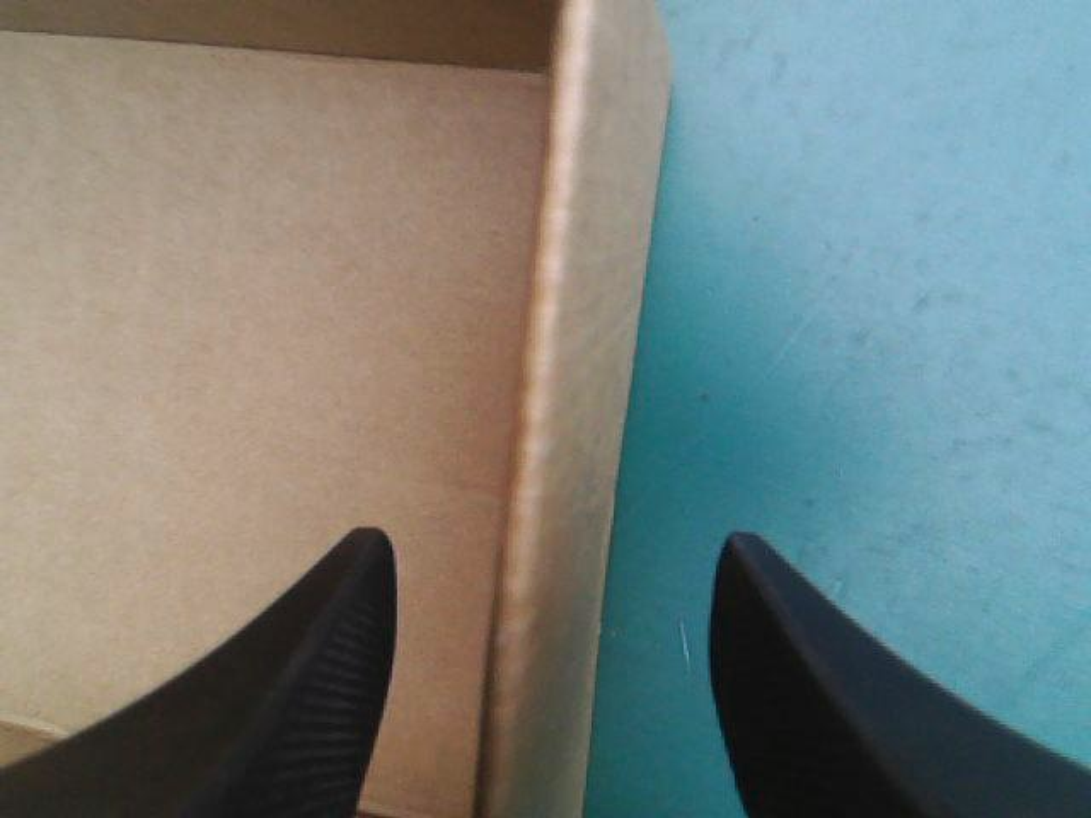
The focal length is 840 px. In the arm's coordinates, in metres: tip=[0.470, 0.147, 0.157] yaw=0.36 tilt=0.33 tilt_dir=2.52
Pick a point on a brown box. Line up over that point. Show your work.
Brown box: pixel (324, 242)
Where the gripper would land: (602, 494)
Gap right in the picture ~ -0.063 m
Gap up in the picture ~ 0.053 m
Picture right, in the arm's axes = (cos(yaw), sin(yaw)) = (cos(0.36), sin(0.36)) = (0.936, 0.352)
Picture up, in the arm's axes = (-sin(yaw), cos(yaw)) = (-0.352, 0.936)
Move = gap right * picture right + gap up * picture up = -0.063 * (0.936, 0.352) + 0.053 * (-0.352, 0.936) = (-0.078, 0.027) m
Target = tip + move = (0.470, 0.147) + (-0.078, 0.027) = (0.392, 0.174) m
Length of the move = sqrt((-0.078)**2 + 0.027**2) = 0.083 m
Lined up before moving (within 0.02 m)? 0.083 >= 0.02, so no
